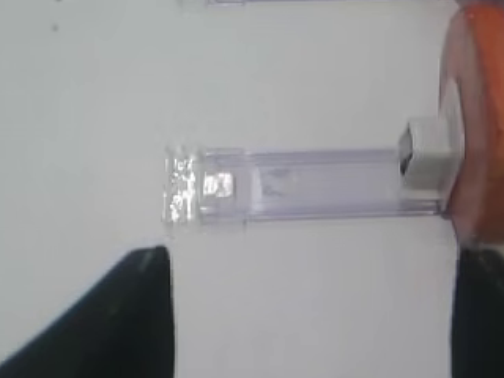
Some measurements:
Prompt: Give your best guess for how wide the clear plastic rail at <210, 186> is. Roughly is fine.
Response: 0.03 m

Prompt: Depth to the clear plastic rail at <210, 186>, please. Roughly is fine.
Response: 0.35 m

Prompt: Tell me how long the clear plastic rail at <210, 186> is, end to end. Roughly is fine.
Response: 0.11 m

